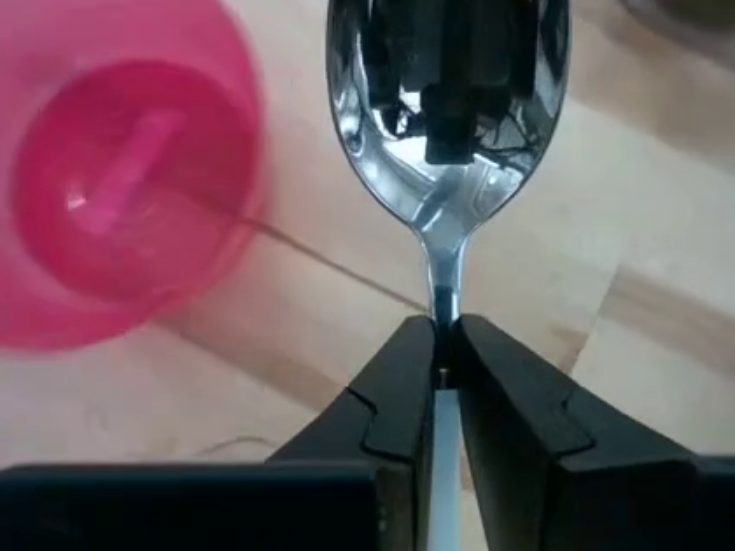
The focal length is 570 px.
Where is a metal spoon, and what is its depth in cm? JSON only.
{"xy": [448, 27], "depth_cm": 9.2}
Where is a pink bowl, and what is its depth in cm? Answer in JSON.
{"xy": [56, 154], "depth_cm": 20.3}
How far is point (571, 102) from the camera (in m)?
0.197
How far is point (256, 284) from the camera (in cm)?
19.4
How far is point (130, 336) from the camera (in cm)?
19.3
